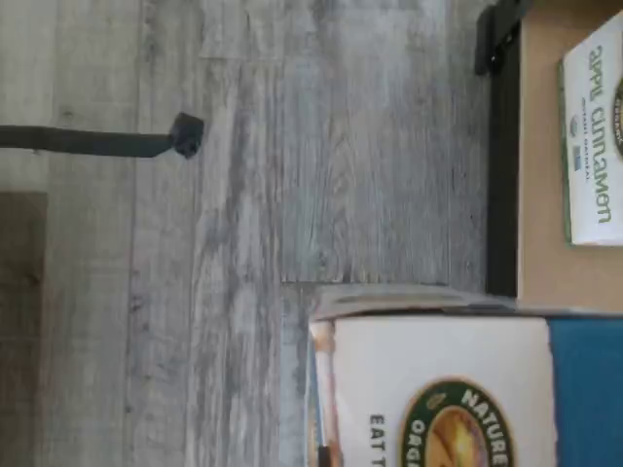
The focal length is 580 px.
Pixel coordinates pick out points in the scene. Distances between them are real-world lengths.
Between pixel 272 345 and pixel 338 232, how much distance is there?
0.10 metres

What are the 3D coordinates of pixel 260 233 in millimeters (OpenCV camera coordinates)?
(-47, -9, 462)

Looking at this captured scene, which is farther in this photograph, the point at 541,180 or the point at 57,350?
the point at 57,350

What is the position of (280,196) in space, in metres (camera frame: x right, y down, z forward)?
(-0.031, -0.038, 0.465)

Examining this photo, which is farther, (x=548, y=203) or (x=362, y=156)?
(x=362, y=156)

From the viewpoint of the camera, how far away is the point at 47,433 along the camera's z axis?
1.467ft

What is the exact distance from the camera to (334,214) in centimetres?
46.5

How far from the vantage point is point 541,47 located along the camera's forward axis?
1.302 feet

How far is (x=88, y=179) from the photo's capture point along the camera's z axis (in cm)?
46.4

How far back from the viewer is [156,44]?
47.4cm

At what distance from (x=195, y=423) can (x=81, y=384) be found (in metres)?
0.09

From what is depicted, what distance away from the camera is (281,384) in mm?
453

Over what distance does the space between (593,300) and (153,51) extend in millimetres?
376

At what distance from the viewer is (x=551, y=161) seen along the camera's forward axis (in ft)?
1.28

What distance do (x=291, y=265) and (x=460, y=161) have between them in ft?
0.52

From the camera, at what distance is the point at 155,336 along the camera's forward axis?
0.45 metres

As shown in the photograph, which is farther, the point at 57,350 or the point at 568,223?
the point at 57,350
